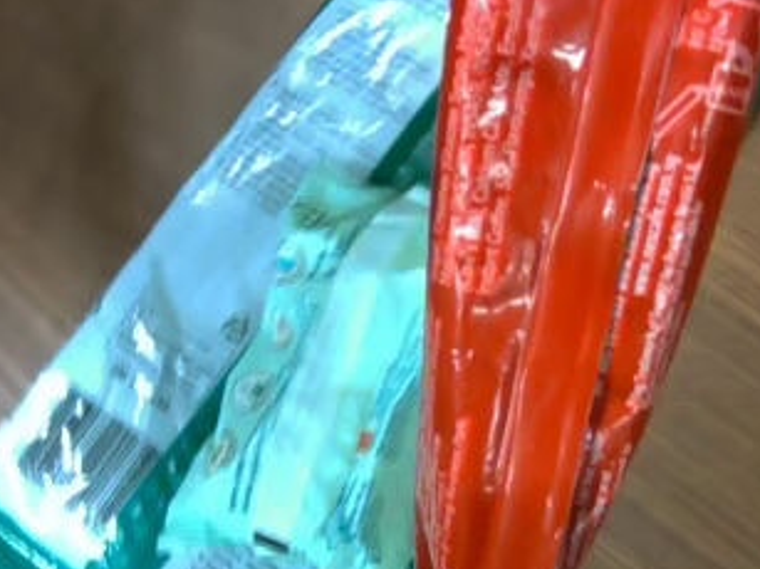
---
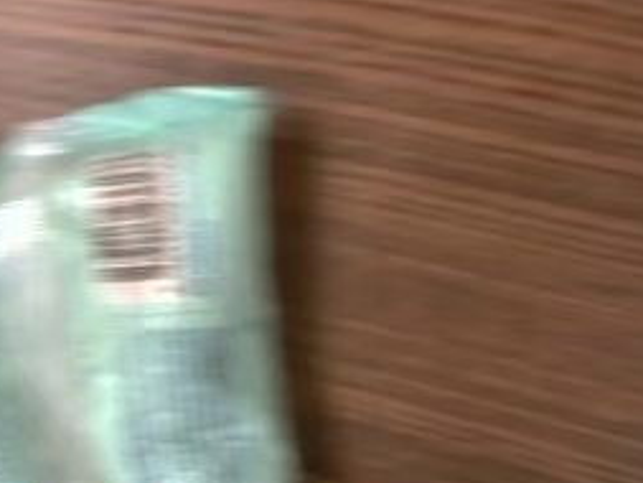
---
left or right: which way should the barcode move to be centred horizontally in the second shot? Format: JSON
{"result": "right"}

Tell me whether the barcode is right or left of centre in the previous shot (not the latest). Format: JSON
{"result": "left"}

